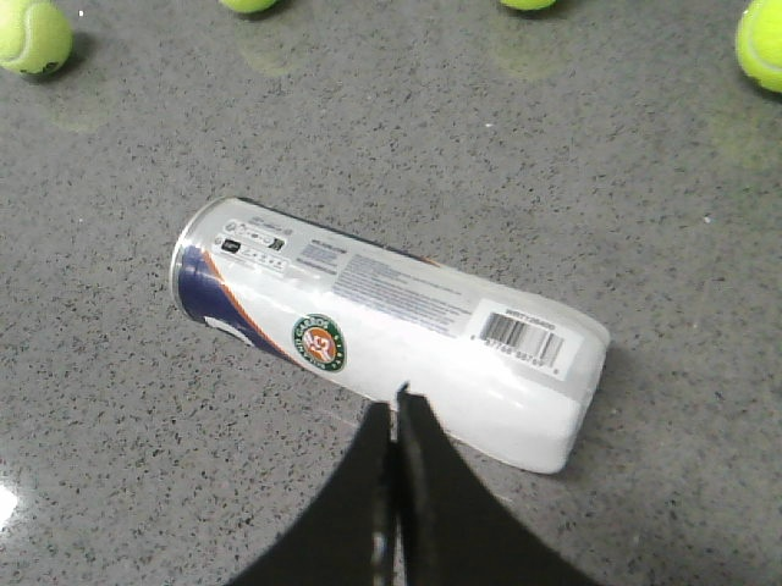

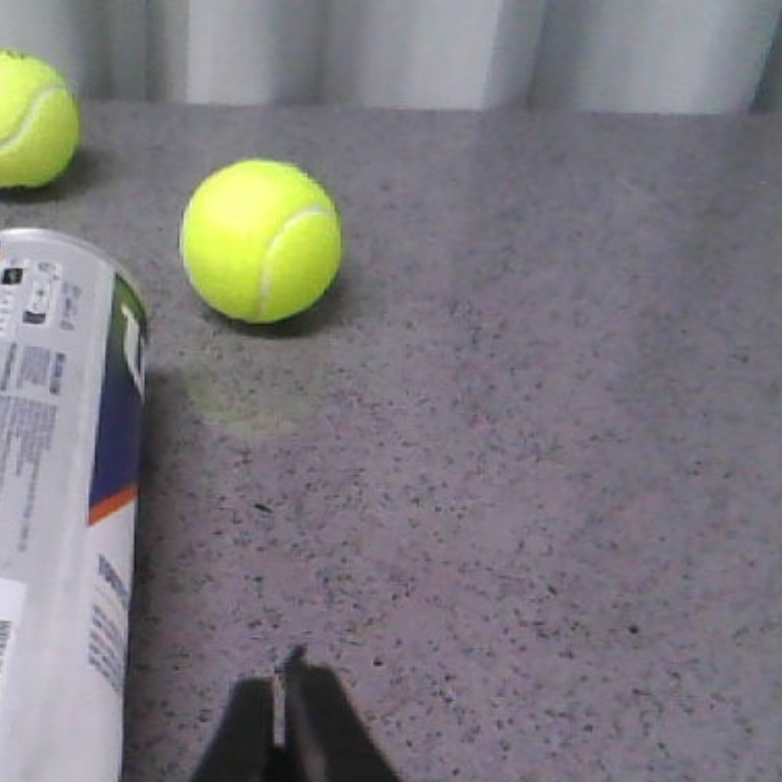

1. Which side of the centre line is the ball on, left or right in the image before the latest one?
left
